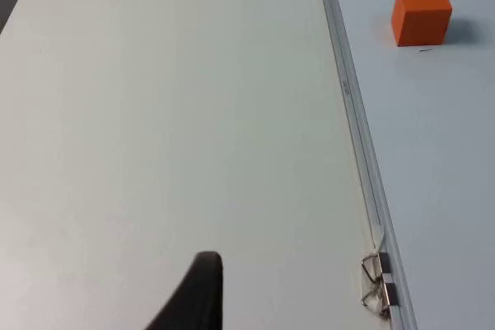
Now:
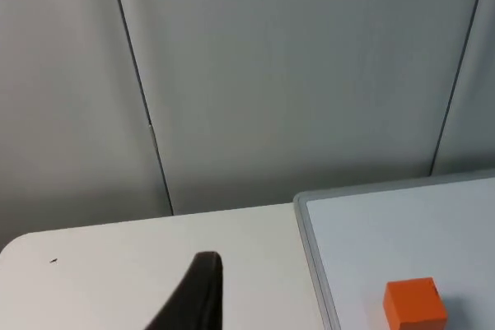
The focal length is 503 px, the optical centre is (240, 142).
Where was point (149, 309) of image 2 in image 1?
[167, 22]
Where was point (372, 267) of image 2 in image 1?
[385, 0]
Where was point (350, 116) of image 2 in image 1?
out of view
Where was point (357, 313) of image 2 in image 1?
[365, 29]
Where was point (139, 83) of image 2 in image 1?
out of view
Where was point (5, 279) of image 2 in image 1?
out of view
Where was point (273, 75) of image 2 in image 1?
out of view
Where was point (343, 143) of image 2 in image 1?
out of view
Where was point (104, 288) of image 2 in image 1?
[126, 6]
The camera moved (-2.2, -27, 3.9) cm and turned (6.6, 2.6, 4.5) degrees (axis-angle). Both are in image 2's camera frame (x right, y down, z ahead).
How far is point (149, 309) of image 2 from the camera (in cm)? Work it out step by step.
Same point in image 1: (167, 22)
Lens distortion: small
Corrected for the turn = (167, 22) rotated by (-6.6, -2.6, -4.5) degrees = (138, 88)
Disparity in y = 88 − 309 = -221 px
Pixels from centre = 88 − 142 = -54 px
Depth = (focal length × move down − pixels from centre × move ahead) ÷ disparity = (503 × (-27) − (-54) × 3.9) ÷ (-221) = (-13581 − (-210.6)) ÷ (-221) = -13370.4 ÷ (-221) = 60.5 cm
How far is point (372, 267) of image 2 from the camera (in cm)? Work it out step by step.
Same point in image 1: (385, 0)
Lens distortion: small
Corrected for the turn = (385, 0) rotated by (-6.6, -2.6, -4.5) degrees = (348, 52)
Disparity in y = 52 − 267 = -215 px
Pixels from centre = 52 − 142 = -90 px
Depth = (focal length × move down − pixels from centre × move ahead) ÷ disparity = (503 × (-27) − (-90) × 3.9) ÷ (-215) = (-13581 − (-351)) ÷ (-215) = -13230 ÷ (-215) = 61.5 cm
